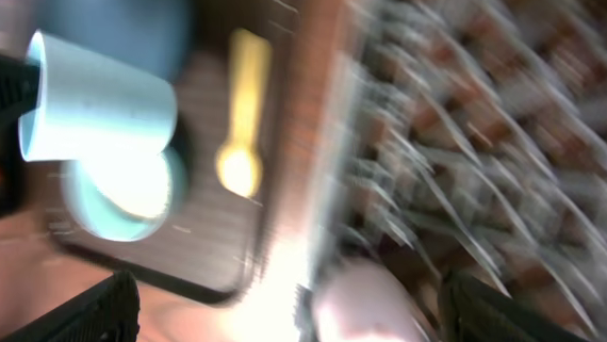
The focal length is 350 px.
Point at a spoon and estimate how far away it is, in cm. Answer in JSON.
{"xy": [238, 159], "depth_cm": 35.4}
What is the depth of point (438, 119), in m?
0.294
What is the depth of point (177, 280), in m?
0.393
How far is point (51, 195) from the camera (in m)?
0.449
